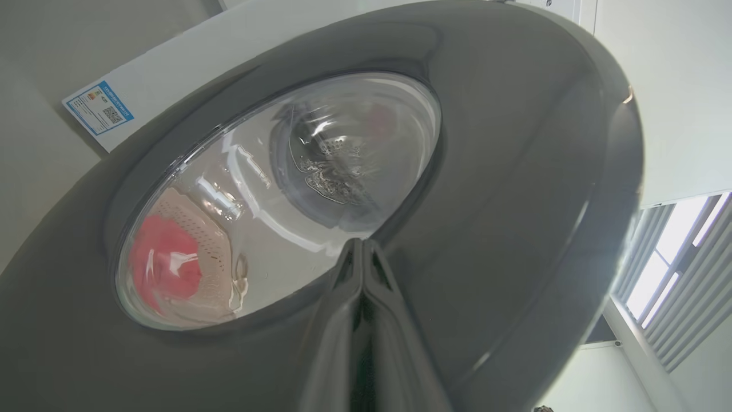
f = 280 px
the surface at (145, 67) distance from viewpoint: 37 cm
